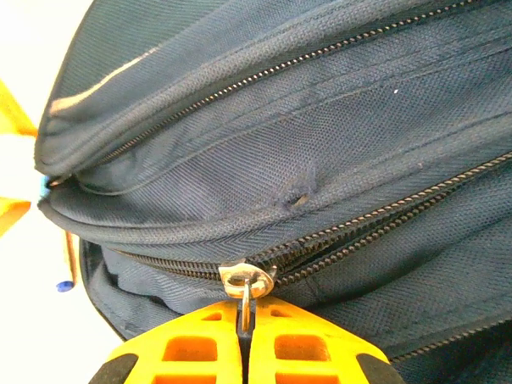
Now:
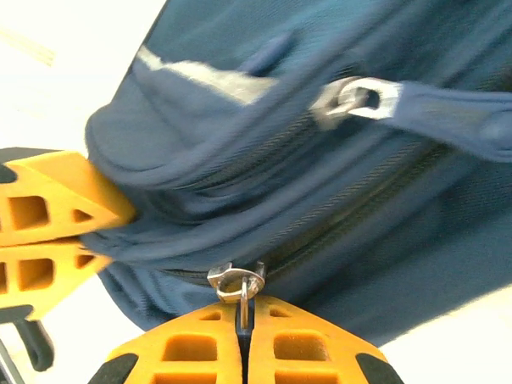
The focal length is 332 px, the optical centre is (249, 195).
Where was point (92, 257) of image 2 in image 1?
moved
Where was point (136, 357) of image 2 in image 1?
on the gripper
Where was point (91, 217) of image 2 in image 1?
moved
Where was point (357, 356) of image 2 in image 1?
on the gripper
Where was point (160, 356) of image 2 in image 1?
on the gripper
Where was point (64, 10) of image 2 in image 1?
out of view
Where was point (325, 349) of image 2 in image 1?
on the gripper
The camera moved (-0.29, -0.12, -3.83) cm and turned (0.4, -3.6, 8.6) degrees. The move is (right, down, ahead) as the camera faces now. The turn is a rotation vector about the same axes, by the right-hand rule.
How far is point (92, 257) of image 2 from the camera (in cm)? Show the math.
In image 1: it moved, so can't triangulate
Depth ≈ 10.1 cm
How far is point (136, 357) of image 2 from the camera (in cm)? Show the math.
In image 1: it moves with the camera, so can't triangulate
Depth ≈ 6.2 cm
